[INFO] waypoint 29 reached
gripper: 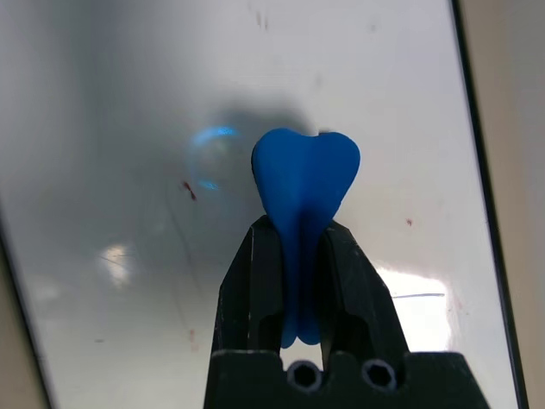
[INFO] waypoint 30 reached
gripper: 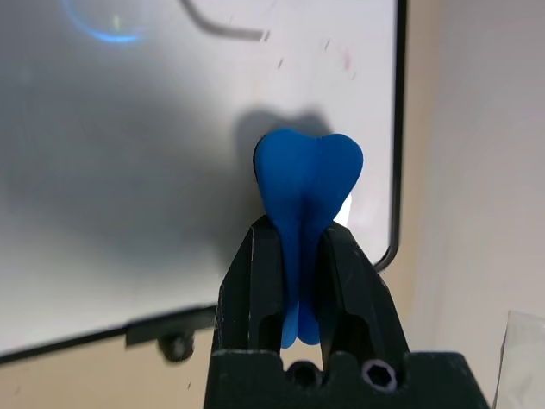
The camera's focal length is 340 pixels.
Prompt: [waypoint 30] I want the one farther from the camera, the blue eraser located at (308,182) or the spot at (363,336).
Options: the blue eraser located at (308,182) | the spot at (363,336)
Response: the blue eraser located at (308,182)

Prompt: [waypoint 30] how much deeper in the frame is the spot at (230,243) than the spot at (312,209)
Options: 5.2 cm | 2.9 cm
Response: 2.9 cm

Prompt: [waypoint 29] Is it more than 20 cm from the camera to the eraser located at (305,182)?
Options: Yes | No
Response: No

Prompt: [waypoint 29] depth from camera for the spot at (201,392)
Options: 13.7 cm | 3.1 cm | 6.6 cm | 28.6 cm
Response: 13.7 cm

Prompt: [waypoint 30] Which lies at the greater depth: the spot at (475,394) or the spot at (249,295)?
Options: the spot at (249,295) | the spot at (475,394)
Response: the spot at (249,295)

